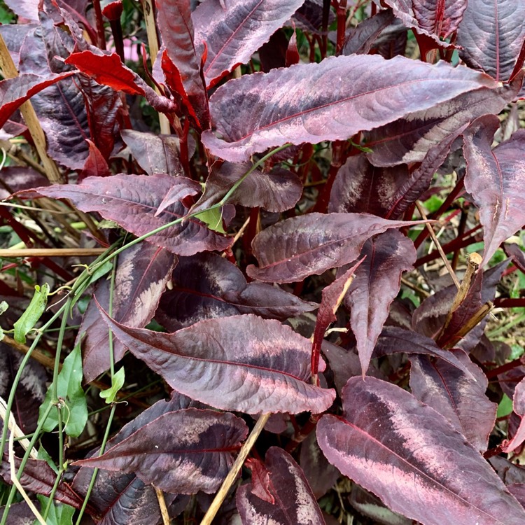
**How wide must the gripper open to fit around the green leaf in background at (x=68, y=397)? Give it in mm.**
Best guess: 19 mm.

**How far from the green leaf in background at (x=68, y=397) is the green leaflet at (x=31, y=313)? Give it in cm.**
4.4 cm

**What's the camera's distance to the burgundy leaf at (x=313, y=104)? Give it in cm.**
The burgundy leaf at (x=313, y=104) sits about 30.6 cm away.

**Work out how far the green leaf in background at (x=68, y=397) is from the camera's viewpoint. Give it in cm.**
Roughly 35.3 cm.

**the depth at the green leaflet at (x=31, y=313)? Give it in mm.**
Roughly 348 mm from the viewpoint.

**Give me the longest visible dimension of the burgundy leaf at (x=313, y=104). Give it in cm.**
11.9 cm.

